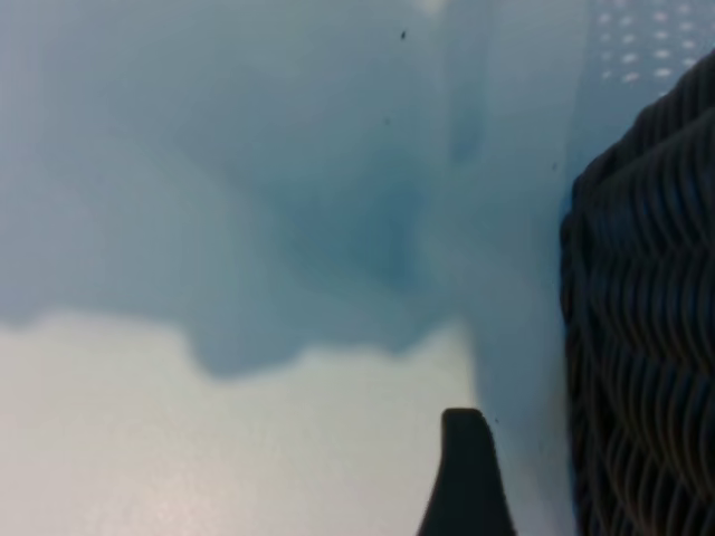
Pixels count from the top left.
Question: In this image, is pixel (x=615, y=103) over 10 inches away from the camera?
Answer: No

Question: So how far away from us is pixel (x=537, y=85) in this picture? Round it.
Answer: 0.18 metres

